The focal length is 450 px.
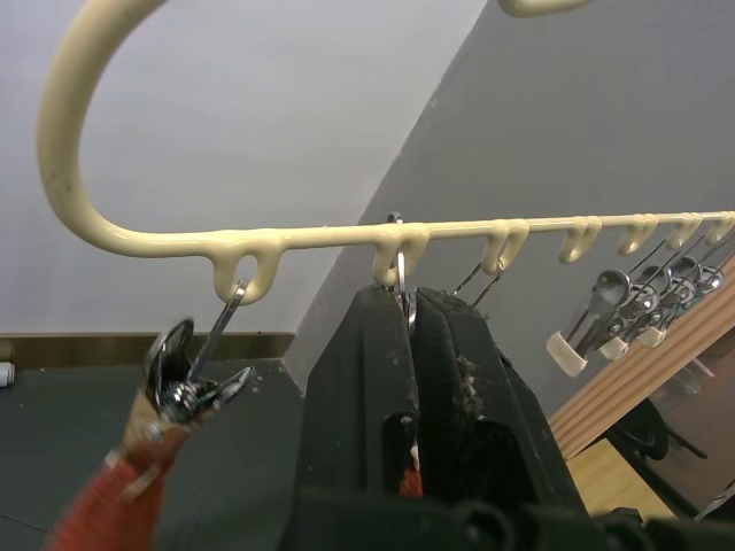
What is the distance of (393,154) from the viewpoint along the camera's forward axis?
3.079 feet

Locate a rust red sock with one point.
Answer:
(98, 517)

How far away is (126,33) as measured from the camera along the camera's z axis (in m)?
0.078

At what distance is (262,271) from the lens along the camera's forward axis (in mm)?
101

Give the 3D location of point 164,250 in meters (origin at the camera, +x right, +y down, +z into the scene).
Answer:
(-0.042, -0.006, 0.093)

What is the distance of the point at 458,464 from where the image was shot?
0.213 feet

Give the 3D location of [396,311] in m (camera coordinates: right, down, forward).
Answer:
(0.006, 0.006, 0.084)

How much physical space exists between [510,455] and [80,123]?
0.092 metres

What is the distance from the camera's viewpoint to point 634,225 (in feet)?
0.568

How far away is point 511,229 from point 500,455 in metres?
0.083

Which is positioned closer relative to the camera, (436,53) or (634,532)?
(634,532)

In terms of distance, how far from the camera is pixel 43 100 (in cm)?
7.9

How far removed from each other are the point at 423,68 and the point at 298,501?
2.948ft

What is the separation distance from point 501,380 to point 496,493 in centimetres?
1.6

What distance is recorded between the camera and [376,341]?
7.4 cm

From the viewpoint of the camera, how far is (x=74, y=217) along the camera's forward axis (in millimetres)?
86

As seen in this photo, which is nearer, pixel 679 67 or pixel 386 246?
pixel 386 246

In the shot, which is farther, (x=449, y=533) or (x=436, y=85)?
(x=436, y=85)
